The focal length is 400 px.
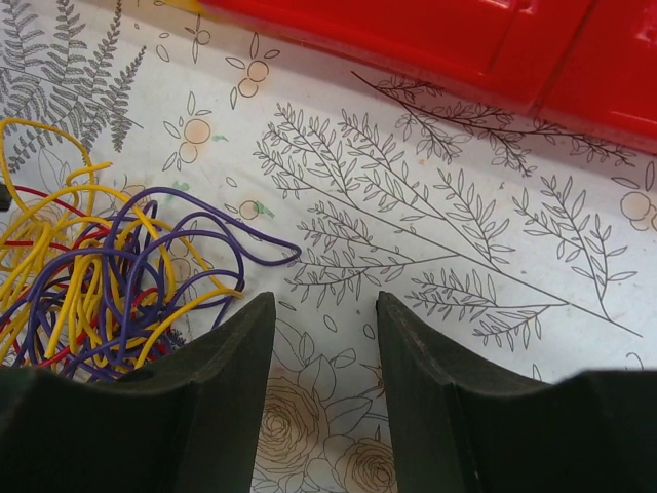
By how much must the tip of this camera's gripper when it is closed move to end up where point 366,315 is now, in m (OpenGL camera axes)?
(0.016, -0.006, -0.006)

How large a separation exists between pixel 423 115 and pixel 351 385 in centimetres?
10.7

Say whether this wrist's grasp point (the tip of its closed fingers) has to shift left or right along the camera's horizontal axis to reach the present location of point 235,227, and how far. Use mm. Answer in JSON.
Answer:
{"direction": "left", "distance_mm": 38}

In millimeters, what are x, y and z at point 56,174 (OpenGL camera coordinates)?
(-131, 37, -192)

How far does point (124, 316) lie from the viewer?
14.5 cm

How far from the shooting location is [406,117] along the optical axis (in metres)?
0.153

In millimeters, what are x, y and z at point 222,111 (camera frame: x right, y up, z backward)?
(-46, 60, -172)

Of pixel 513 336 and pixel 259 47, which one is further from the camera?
pixel 259 47

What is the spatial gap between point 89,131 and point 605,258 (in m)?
0.221

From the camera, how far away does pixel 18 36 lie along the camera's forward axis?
200 mm

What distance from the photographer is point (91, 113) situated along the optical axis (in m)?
0.188

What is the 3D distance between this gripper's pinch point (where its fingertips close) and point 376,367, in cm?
3.2

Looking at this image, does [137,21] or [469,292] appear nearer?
[469,292]

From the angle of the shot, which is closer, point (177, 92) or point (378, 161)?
point (378, 161)

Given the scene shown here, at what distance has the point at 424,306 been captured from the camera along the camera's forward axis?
0.492 ft

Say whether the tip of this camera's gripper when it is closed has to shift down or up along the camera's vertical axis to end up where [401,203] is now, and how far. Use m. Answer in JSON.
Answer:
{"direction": "up", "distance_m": 0.037}

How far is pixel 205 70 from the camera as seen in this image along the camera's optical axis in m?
0.174

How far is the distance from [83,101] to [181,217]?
7.8 cm

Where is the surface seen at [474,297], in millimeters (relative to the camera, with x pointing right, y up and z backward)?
(53, -17, -146)

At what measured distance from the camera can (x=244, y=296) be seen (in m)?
0.167

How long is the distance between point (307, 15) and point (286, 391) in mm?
136

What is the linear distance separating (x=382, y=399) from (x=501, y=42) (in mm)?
124

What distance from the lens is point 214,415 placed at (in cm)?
7.4

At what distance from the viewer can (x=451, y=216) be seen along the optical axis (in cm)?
14.8

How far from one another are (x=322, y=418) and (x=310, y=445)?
12 millimetres
